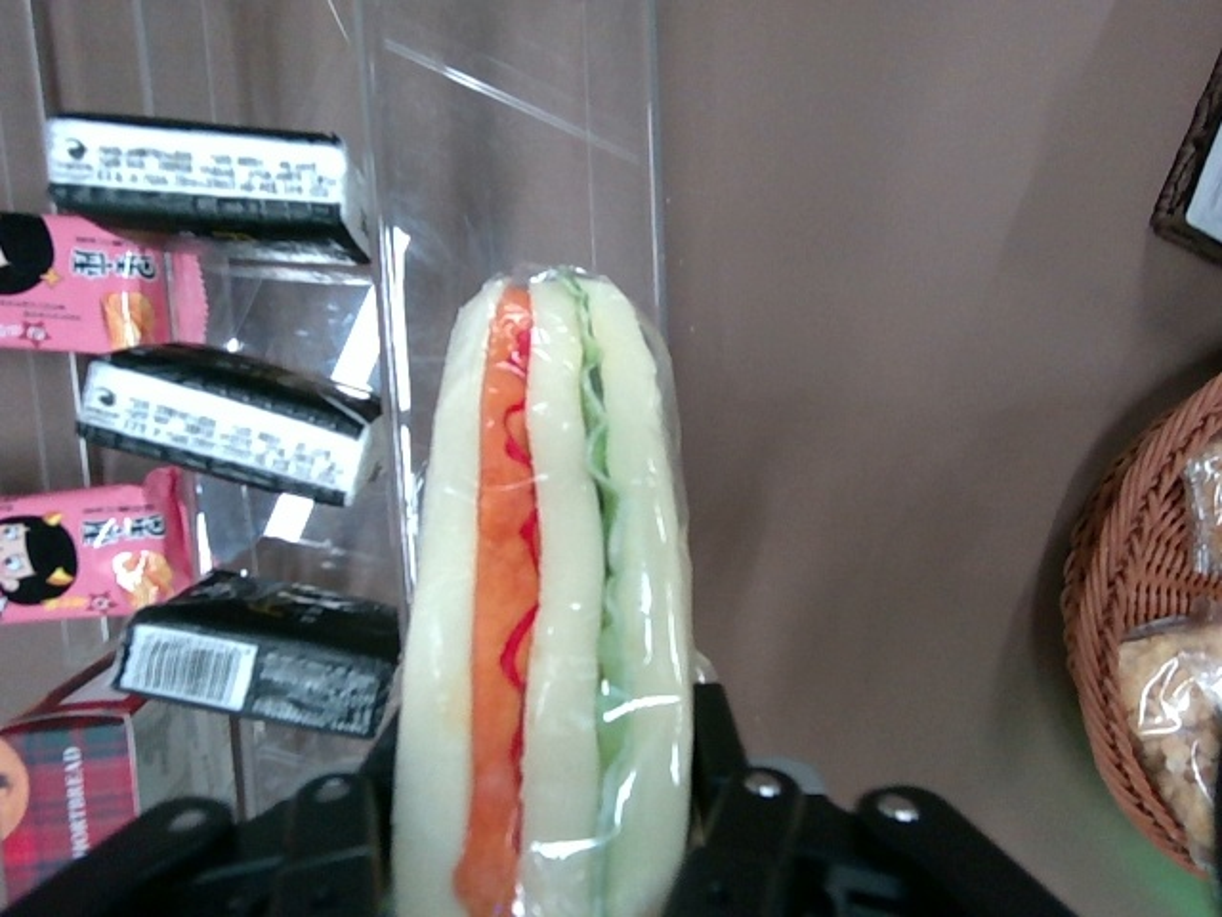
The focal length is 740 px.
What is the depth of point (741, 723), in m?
0.374
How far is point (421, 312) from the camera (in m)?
0.336
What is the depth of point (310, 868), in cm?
8.7
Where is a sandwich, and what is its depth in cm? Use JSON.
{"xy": [545, 763], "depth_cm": 12.1}
